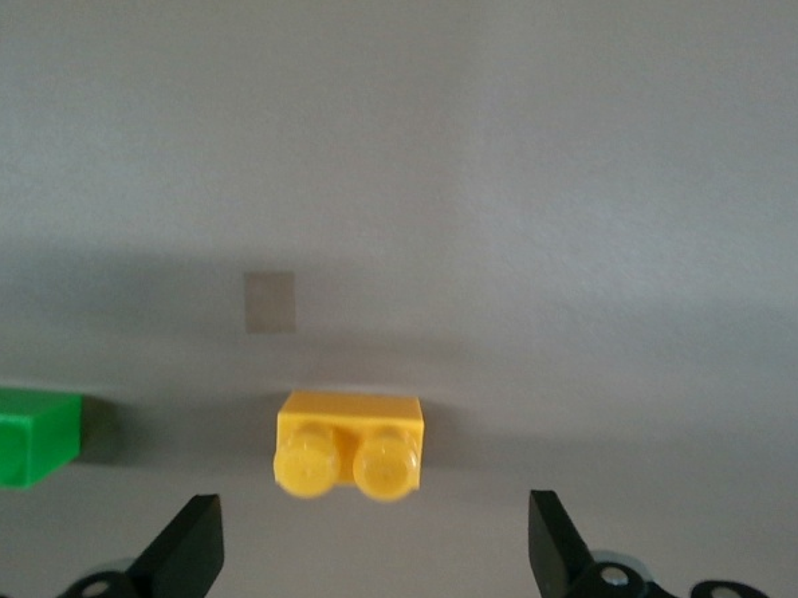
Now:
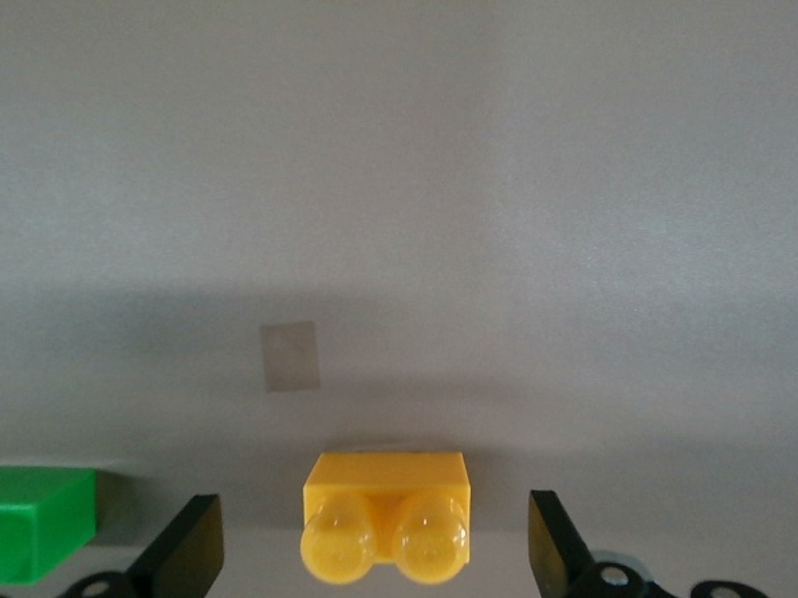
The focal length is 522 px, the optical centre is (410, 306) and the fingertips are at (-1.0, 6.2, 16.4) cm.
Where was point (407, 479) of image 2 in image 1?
[368, 415]
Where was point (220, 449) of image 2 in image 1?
[200, 382]
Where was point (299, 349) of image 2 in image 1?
[279, 296]
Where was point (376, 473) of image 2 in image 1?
[341, 408]
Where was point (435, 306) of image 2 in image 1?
[404, 266]
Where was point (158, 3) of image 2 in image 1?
out of view
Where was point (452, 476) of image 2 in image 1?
[409, 416]
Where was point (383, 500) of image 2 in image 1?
[347, 430]
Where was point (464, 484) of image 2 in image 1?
[419, 423]
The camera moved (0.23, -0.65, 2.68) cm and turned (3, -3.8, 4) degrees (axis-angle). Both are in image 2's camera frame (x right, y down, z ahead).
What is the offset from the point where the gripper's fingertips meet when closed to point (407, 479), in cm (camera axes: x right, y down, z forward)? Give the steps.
In image 1: (368, 415)
Lens distortion: small
Without the rotation = (368, 415) rotated by (-3, 3.8, -4) degrees = (411, 445)
Shift in y = 445 − 479 = -34 px
Pixels from centre = 445 − 306 = 139 px
Depth = (focal length × move down − pixels from centre × move ahead) ÷ shift = (522 × (-0.65) − 139 × 2.68) ÷ (-34) = (-339.3 − 372.52) ÷ (-34) = -711.82 ÷ (-34) = 20.9 cm
Right of the camera = (x − centre x) × depth ÷ focal length = (407 − 410) × 20.9 ÷ 522 = -0.1 cm
Down from the camera = (y − centre y) × depth ÷ focal length = (479 − 306) × 20.9 ÷ 522 = 6.9 cm
Offset = (right, down, depth) − fingertips = (-0.1, 6.9, 20.9) − (-1.0, 6.2, 16.4) = (0.9, 0.7, 4.5) cm
Is that point where the fingertips would close? no
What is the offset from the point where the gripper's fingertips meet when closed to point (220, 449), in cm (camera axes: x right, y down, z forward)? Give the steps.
In image 1: (200, 382)
Lens distortion: small
Without the rotation = (200, 382) rotated by (-3, 3.8, -4) degrees = (244, 421)
Shift in y = 421 − 449 = -28 px
Pixels from centre = 421 − 306 = 115 px
Depth = (focal length × move down − pixels from centre × move ahead) ÷ shift = (522 × (-0.65) − 115 × 2.68) ÷ (-28) = (-339.3 − 308.2) ÷ (-28) = -647.5 ÷ (-28) = 23.1 cm
Right of the camera = (x − centre x) × depth ÷ focal length = (220 − 410) × 23.1 ÷ 522 = -8.4 cm
Down from the camera = (y − centre y) × depth ÷ focal length = (449 − 306) × 23.1 ÷ 522 = 6.3 cm
Offset = (right, down, depth) − fingertips = (-8.4, 6.3, 23.1) − (-1.0, 6.2, 16.4) = (-7.4, 0.1, 6.7) cm
Is that point where the fingertips would close? no
